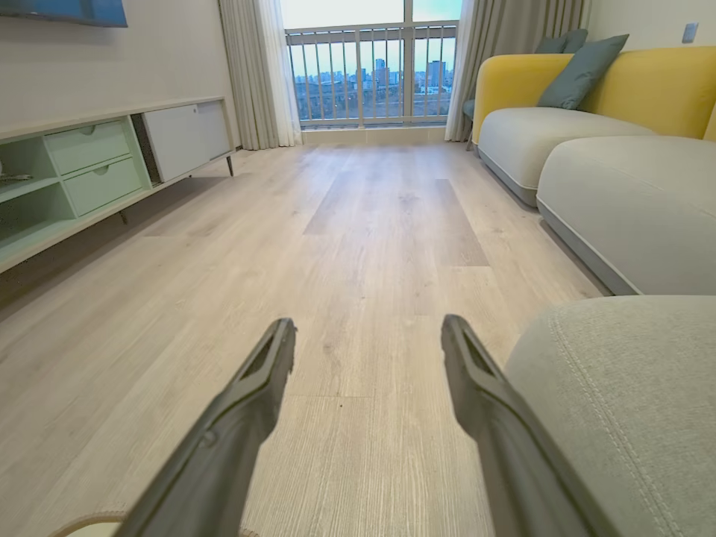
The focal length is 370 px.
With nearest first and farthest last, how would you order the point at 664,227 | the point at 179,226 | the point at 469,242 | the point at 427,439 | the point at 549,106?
1. the point at 427,439
2. the point at 664,227
3. the point at 469,242
4. the point at 179,226
5. the point at 549,106

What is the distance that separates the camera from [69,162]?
1351mm

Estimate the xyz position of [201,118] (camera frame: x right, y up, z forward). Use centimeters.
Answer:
(-94.3, 90.3, 224.7)

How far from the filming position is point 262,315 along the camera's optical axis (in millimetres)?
1113

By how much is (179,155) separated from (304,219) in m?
0.80

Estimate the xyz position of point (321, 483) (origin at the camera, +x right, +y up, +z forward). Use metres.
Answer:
(-0.062, -0.373, 0.644)

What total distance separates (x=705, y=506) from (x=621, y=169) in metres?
1.08

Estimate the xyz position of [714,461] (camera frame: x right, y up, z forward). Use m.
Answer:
(0.242, -0.131, 0.239)

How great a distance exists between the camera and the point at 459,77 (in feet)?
11.61

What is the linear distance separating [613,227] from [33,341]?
5.483ft

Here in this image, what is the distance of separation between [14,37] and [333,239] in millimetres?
1446

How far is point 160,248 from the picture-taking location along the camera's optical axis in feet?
5.27

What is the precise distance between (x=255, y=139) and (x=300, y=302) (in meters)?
3.01

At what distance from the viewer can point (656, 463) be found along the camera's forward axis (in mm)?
256

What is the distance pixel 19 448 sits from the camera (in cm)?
73.6

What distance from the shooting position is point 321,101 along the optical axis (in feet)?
12.92

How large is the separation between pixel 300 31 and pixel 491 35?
182.8cm

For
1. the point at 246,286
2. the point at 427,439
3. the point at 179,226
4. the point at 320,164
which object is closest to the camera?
the point at 427,439

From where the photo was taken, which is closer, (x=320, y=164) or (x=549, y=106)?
(x=549, y=106)

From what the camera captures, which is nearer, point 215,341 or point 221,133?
point 215,341

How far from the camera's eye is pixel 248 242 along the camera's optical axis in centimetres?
162.4

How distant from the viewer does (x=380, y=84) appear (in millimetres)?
3876
